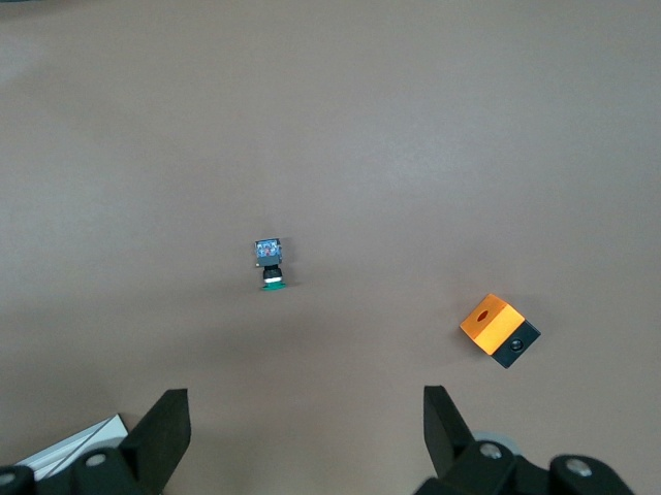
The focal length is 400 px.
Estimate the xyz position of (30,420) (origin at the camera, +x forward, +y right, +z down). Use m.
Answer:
(0.690, -0.526, 0.298)

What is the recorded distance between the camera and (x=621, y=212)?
1.987ft

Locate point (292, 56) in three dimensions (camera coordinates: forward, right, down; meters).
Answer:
(0.602, -0.061, -0.293)

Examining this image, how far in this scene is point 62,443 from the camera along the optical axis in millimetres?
670

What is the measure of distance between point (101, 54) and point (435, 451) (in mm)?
725

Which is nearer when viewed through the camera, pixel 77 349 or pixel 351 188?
pixel 351 188

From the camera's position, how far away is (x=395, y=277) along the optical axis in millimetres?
634

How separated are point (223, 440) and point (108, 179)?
0.474 m

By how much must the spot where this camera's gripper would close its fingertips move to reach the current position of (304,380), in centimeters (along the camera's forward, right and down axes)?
(49.7, -3.7, 15.7)

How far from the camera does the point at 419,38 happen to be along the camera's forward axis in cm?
59.0

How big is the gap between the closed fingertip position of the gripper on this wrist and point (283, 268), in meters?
0.483

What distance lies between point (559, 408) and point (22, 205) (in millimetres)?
940

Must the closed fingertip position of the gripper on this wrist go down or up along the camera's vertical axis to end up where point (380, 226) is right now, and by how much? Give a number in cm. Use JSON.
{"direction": "up", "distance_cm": 9.5}

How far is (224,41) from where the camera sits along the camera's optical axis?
604mm

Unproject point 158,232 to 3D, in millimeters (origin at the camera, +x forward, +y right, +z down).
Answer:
(643, -282, -27)

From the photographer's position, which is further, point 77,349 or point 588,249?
point 77,349

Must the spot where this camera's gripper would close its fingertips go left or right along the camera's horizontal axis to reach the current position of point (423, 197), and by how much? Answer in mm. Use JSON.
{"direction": "right", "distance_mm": 151}

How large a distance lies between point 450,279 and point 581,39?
1.318 feet

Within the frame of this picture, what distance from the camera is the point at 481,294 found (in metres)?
0.631

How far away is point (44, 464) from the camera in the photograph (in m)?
0.644

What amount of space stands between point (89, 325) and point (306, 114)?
500 millimetres

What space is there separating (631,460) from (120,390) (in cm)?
86.0

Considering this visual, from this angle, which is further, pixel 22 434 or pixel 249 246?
pixel 22 434

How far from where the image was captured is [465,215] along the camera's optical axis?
2.027ft

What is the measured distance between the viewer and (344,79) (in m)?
0.602
